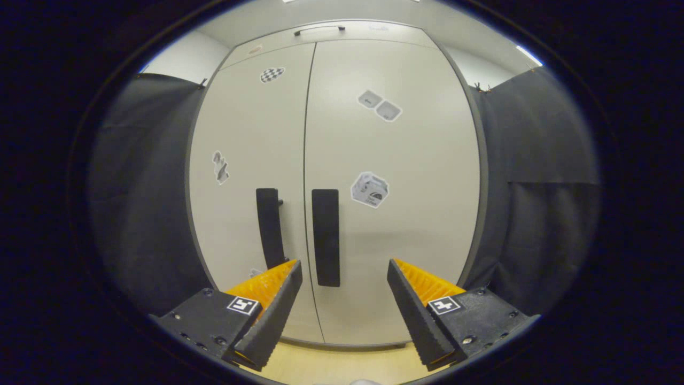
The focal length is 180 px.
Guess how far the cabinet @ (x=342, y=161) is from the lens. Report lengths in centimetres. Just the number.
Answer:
22.0
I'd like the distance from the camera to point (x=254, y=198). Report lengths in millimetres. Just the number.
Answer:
247
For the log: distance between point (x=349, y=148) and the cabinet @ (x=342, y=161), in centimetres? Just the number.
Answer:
2.1
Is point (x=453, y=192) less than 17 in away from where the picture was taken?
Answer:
Yes.
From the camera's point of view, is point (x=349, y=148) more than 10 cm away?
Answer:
Yes.
